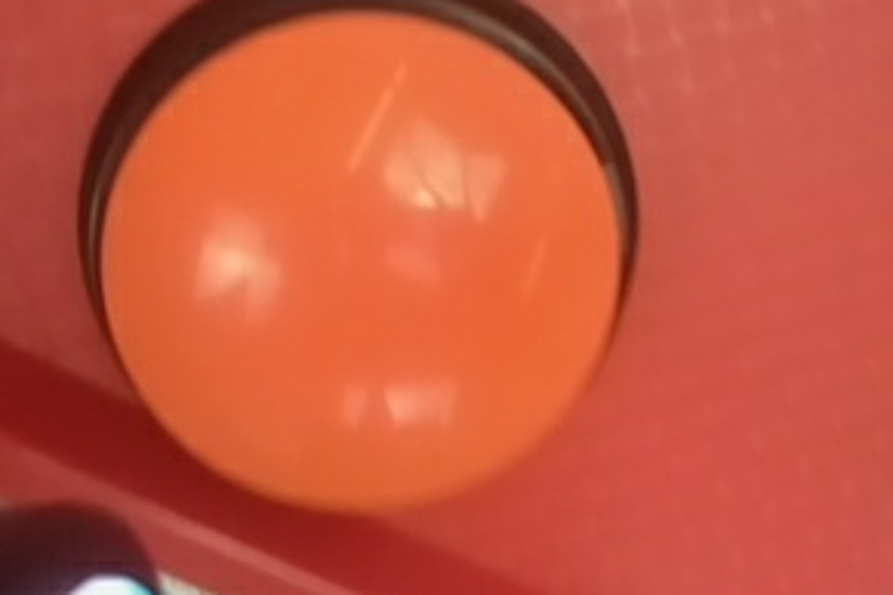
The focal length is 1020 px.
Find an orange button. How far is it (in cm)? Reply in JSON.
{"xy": [364, 238], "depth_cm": 13.2}
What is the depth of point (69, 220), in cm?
16.0
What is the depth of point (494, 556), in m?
0.187
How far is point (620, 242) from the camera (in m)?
0.141
